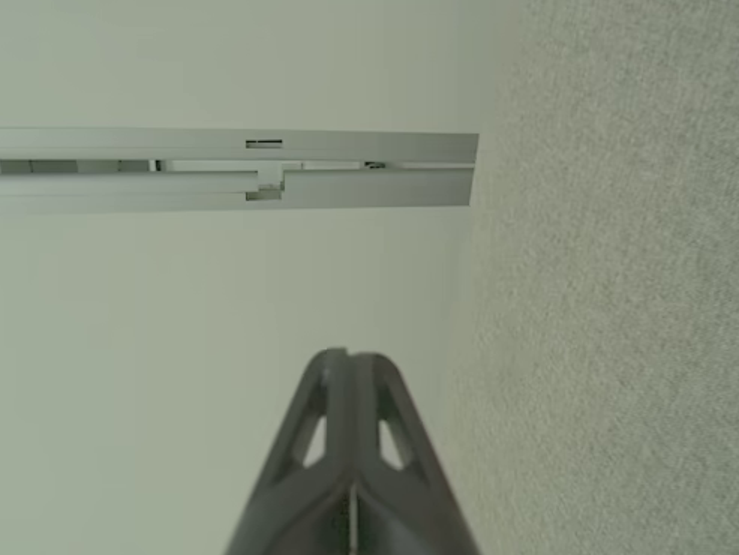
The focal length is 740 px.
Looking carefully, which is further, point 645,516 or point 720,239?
point 645,516

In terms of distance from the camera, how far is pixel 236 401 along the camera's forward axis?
0.709m

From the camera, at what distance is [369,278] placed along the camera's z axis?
73.0cm

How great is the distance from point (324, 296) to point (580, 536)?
0.474m

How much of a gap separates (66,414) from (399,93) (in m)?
0.432

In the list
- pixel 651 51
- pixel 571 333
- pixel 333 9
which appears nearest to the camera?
pixel 651 51

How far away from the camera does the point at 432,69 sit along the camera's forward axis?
2.162 ft

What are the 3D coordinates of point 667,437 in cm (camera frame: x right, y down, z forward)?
(8.5, 4.6, 21.5)

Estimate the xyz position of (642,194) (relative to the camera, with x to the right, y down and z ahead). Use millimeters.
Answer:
(82, -25, 228)

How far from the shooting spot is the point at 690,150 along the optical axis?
0.205m

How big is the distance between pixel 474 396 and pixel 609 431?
16.3 cm

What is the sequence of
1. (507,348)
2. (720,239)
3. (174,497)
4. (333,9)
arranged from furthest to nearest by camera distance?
(174,497)
(333,9)
(507,348)
(720,239)

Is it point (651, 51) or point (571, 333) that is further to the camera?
point (571, 333)

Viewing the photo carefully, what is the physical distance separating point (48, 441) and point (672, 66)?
664 mm

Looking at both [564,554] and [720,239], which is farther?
[564,554]

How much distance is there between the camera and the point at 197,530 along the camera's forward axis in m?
0.774

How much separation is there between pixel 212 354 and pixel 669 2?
1.799ft

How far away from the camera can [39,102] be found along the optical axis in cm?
57.6

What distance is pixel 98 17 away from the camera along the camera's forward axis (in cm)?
57.0

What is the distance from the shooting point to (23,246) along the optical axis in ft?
2.010

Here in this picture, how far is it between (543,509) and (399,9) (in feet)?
1.490

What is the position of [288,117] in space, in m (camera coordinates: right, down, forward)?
(-0.069, -0.137, 0.643)

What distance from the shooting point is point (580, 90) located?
0.897 feet
